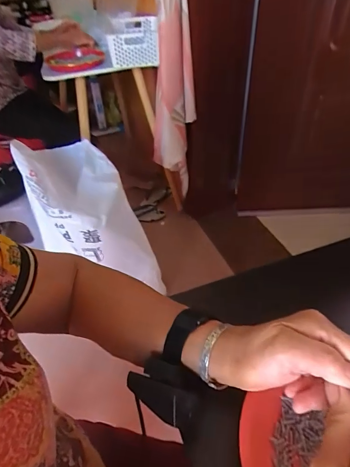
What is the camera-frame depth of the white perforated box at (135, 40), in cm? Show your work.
Edges: (132, 17), (132, 68)
Actual span across the line of sight: about 19.3 cm
Span in pixels = 68 - 17 = 51 px
Focal length: about 330 px
Depth = focal length * actual span / span in pixels = 330 * 19.3 / 51 = 124.9 cm
